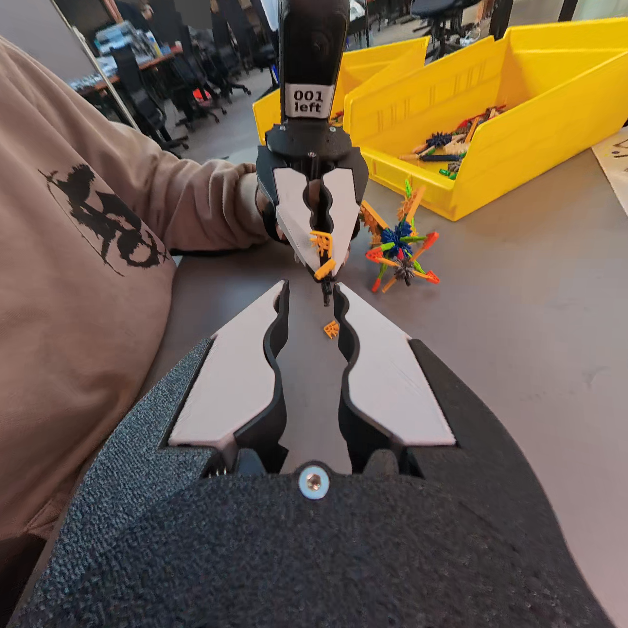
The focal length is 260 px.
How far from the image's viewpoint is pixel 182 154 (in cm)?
323.8

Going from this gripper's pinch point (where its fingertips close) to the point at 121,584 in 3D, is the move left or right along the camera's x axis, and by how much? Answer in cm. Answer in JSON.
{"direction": "left", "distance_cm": 2.9}

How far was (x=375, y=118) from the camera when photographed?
38.5cm

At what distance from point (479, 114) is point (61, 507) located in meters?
0.728

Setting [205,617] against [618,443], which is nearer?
[205,617]

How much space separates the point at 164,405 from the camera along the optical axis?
2.81 inches

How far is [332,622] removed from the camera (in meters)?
0.037

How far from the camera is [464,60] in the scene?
0.386 metres

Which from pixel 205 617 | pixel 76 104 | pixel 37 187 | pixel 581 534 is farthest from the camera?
pixel 76 104

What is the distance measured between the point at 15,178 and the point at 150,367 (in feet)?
0.647

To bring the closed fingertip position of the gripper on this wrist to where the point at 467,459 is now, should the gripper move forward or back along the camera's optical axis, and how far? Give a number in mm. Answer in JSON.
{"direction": "back", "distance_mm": 93}

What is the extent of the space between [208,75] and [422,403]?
5464 mm

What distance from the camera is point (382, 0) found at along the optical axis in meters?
4.359

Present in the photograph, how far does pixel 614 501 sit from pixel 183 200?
46.2 centimetres

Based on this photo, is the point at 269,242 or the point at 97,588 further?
the point at 269,242

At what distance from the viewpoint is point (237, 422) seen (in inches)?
2.64

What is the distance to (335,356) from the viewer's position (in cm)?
23.9

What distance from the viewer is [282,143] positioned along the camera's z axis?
21.9 centimetres

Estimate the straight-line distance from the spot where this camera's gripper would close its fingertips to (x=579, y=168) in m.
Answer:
0.393

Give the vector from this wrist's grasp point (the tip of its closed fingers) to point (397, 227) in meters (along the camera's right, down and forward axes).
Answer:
(0.086, -0.074, 0.118)

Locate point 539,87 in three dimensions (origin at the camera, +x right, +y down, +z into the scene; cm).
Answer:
(33.1, -33.4, 38.8)

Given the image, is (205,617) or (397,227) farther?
(397,227)

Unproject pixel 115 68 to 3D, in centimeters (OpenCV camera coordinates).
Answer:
(-192.0, -237.3, 255.1)

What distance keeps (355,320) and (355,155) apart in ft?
0.604

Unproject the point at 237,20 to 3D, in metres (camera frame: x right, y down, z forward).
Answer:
(-0.905, -3.479, 3.122)

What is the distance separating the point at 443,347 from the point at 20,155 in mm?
405

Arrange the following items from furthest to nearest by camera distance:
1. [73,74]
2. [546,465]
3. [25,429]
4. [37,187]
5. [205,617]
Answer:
[73,74] → [37,187] → [25,429] → [546,465] → [205,617]
